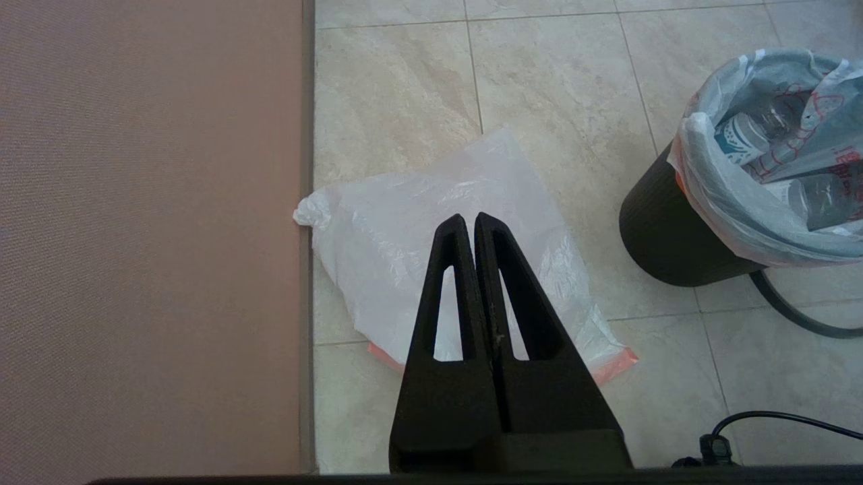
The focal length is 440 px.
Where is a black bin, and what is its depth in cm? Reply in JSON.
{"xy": [675, 248], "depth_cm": 59.3}
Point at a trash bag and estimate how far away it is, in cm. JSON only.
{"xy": [756, 224], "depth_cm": 43.9}
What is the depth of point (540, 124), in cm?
81.0
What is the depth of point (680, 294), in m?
0.701
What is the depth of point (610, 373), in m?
0.653
